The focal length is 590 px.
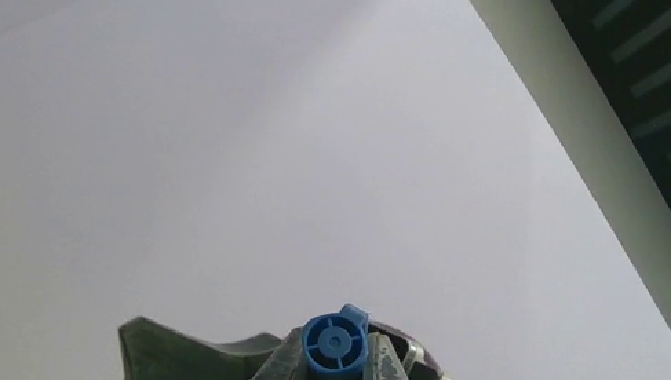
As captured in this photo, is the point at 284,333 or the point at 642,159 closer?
the point at 284,333

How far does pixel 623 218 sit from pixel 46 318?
2.15 m

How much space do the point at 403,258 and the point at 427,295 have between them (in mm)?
61

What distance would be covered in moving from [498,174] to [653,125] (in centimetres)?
176.6

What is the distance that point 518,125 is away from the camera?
0.85 meters

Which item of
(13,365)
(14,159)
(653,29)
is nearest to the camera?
(13,365)

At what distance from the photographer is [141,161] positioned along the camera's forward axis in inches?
32.58

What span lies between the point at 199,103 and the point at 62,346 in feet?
1.21

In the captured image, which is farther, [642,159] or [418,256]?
[642,159]

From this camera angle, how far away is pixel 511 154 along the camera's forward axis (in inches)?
33.24

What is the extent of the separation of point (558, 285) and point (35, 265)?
705 mm

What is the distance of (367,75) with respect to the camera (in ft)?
2.84

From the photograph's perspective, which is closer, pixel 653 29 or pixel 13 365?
pixel 13 365

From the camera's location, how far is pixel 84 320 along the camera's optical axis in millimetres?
775

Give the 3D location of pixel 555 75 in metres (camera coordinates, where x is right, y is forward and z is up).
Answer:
(0.901, 2.409, 0.467)

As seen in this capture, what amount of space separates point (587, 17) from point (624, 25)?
184mm

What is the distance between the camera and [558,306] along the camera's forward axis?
2.602 feet

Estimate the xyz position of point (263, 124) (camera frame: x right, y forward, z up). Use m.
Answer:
(-0.098, 0.845, 0.089)

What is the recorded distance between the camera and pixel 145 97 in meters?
0.85

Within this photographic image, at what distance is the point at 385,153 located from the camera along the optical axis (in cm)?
83.9

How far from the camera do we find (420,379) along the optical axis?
34.5 centimetres

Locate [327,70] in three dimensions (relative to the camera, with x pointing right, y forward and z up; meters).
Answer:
(-0.010, 0.866, 0.168)

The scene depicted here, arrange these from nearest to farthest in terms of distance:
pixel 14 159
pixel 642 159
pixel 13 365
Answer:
pixel 13 365 → pixel 14 159 → pixel 642 159
